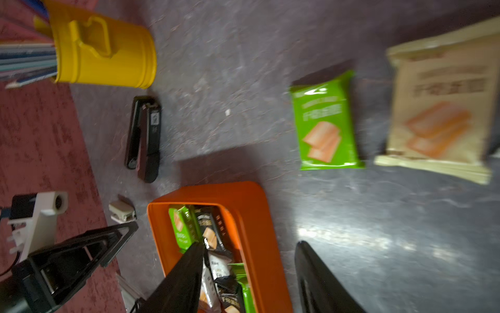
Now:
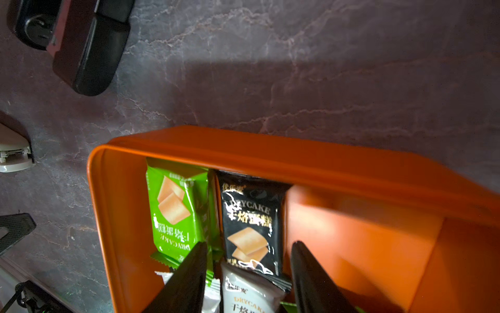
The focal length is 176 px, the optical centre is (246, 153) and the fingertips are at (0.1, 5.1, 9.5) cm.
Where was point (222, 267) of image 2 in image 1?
[208, 253]
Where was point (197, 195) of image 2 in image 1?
[184, 216]
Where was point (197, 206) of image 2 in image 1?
[185, 221]
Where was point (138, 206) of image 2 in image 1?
[168, 227]
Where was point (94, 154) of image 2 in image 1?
[148, 207]
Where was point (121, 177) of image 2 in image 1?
[160, 214]
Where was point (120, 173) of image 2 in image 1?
[159, 213]
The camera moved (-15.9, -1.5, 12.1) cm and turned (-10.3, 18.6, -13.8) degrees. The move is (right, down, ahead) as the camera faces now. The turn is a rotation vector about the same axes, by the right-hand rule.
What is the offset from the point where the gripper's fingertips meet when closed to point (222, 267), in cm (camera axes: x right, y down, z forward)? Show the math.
Match in image 1: (208, 253)
Lens distortion: small
Corrected for the turn = (208, 253) rotated by (10.3, -18.6, 13.8) degrees = (126, 207)
Disparity in x = 126 - 222 = -96 px
Pixels from centre = 126 - 246 = -120 px
Depth = (focal length * move right - pixels from centre * move ahead) / disparity = (176 * (-15.9) - (-120) * 12.1) / (-96) = (-2798.4 - (-1452)) / (-96) = -1346.4 / (-96) = 14.0 cm
Right of the camera ~ -1.9 cm
Down from the camera ~ 8.5 cm
Offset = (right, down, depth) - fingertips = (-1.9, 8.5, 14.0) - (0.1, 5.1, 9.5) = (-2.0, 3.4, 4.5) cm
Between the fingers? no
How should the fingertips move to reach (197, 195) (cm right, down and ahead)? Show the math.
Match in image 1: (184, 216)
Lens distortion: small
Corrected for the turn = (184, 216) rotated by (10.3, -18.6, 13.8) degrees = (101, 165)
Disparity in x = 101 - 197 = -96 px
Pixels from centre = 101 - 246 = -145 px
Depth = (focal length * move right - pixels from centre * move ahead) / disparity = (176 * (-15.9) - (-145) * 12.1) / (-96) = (-2798.4 - (-1754.5)) / (-96) = -1043.9 / (-96) = 10.9 cm
Right of the camera ~ -3.1 cm
Down from the camera ~ 2.4 cm
Offset = (right, down, depth) - fingertips = (-3.1, 2.4, 10.9) - (0.1, 5.1, 9.5) = (-3.2, -2.7, 1.4) cm
Between the fingers? no
